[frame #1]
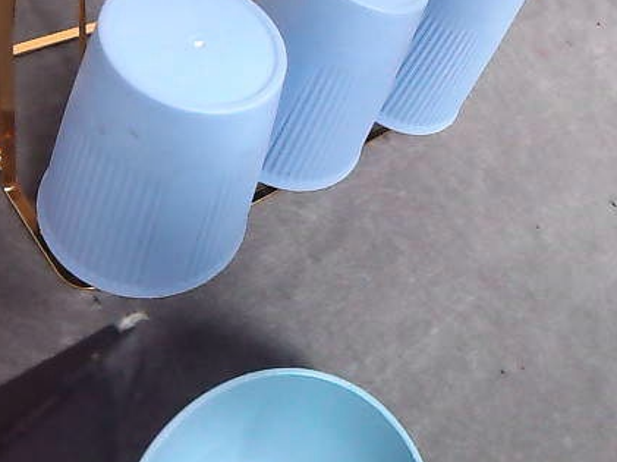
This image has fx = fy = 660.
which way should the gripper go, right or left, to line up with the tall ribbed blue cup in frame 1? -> Left.
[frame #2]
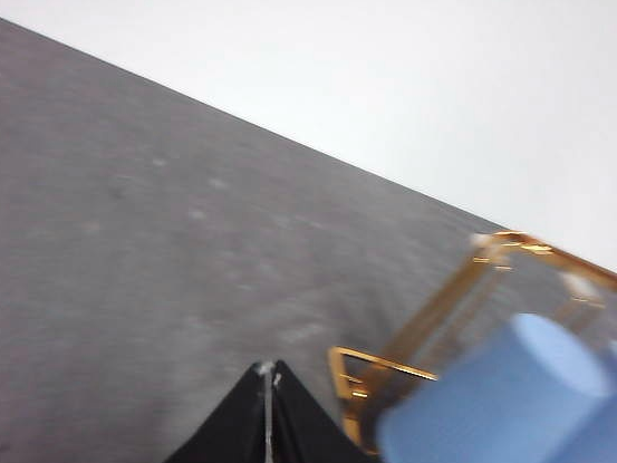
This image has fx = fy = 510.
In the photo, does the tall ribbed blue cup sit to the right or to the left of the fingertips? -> Right.
